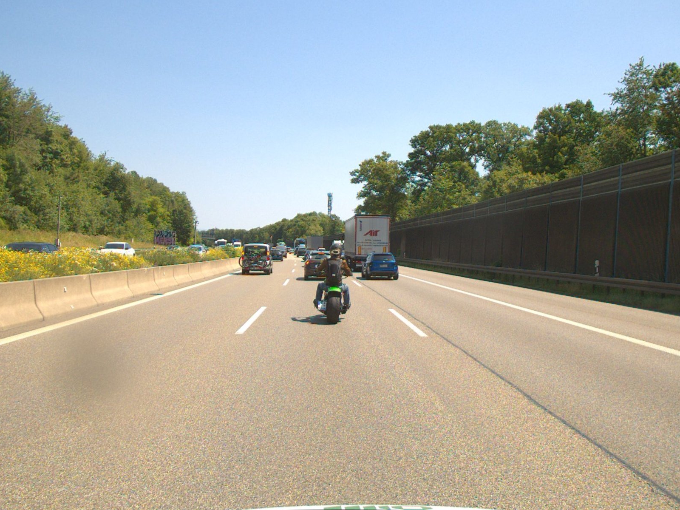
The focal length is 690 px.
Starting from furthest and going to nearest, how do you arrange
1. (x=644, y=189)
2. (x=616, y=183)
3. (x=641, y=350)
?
(x=616, y=183)
(x=644, y=189)
(x=641, y=350)

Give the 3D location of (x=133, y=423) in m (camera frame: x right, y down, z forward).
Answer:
(-1.83, 1.42, 6.09)

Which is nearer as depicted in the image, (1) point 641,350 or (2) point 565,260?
(1) point 641,350

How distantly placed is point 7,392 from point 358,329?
285 inches

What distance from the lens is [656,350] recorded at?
11006mm

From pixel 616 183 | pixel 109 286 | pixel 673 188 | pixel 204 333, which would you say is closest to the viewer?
pixel 204 333

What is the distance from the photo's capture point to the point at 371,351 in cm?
1056

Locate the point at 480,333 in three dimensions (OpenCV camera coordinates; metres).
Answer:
(2.71, 1.44, 13.19)

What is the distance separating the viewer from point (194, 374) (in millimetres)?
8496

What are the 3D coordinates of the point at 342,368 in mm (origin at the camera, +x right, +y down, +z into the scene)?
(34, 1425, 9019)

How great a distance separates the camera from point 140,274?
893 inches

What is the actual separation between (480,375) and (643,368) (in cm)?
241

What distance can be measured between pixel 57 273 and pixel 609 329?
13.3m

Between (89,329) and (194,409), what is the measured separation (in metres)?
7.47

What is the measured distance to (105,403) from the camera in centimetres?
679

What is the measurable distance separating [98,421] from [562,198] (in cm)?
3061

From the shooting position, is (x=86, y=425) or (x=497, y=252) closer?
(x=86, y=425)

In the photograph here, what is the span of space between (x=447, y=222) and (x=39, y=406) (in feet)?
180

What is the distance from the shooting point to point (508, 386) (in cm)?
787

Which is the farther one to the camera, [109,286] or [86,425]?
[109,286]

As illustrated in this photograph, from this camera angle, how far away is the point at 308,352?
10.4 m

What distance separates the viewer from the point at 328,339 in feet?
39.2

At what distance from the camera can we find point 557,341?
12.0m
